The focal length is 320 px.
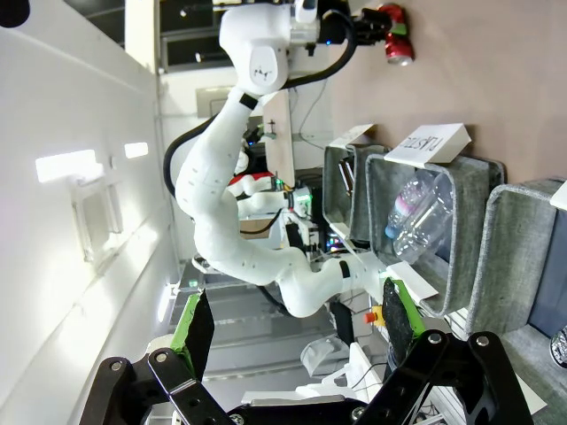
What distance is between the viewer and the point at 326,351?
273.5 cm

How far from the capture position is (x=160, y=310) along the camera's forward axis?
4.093m

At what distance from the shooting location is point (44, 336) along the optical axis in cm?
158.4

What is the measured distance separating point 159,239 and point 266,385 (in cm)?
253.9

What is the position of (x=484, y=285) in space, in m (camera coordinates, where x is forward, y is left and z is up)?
(0.333, -0.243, -0.082)

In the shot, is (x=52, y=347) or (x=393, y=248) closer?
(x=393, y=248)

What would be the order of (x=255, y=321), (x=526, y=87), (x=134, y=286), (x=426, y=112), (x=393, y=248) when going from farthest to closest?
(x=255, y=321) → (x=134, y=286) → (x=393, y=248) → (x=426, y=112) → (x=526, y=87)

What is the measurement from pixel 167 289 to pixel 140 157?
199.0 centimetres

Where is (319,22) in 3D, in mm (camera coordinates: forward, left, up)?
(500, -64, 349)

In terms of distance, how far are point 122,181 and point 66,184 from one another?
1187 mm

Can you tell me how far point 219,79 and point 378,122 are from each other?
5.173 m

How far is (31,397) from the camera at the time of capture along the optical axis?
4.144 feet

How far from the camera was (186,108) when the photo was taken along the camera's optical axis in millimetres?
5211

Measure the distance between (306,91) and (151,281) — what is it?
3019 millimetres

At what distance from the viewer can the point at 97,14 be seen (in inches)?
140.89

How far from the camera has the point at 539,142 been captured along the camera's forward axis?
0.302 metres

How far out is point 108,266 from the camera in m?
2.751

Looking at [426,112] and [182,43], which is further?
[182,43]

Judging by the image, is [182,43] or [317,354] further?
[182,43]

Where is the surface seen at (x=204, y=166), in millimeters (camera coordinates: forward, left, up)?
(553, 140, 90)

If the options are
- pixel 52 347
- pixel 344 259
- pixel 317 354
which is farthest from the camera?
pixel 317 354

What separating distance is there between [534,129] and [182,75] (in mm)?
5752

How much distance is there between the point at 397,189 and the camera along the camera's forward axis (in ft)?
2.102
